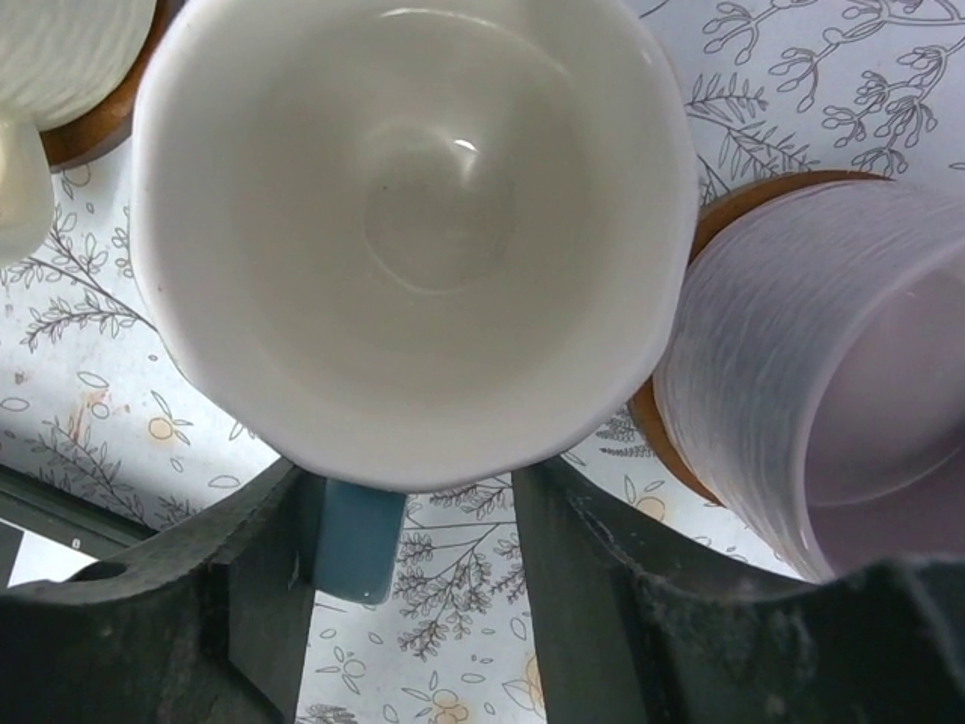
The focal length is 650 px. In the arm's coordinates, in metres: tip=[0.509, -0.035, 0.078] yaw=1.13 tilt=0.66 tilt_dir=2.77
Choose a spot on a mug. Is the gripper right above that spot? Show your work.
Mug: pixel (415, 180)
Going straight down, the gripper lands at: (420, 449)
Offset right in the picture ≈ 0.000 m
Offset up in the picture ≈ 0.060 m
Picture right, in the arm's axes = (cos(yaw), sin(yaw)) = (cos(1.13), sin(1.13)) = (0.427, 0.904)
Picture up, in the arm's axes = (-sin(yaw), cos(yaw)) = (-0.904, 0.427)
Move = offset right × picture right + offset up × picture up = 0.000 × (0.427, 0.904) + 0.060 × (-0.904, 0.427) = (-0.054, 0.026) m
Goal = tip + move = (0.509, -0.035) + (-0.054, 0.026) = (0.455, -0.009) m
Distance to move = √((-0.054)² + 0.026²) = 0.060 m
Lined up (within 0.02 m)? 0.060 ≥ 0.02, so no
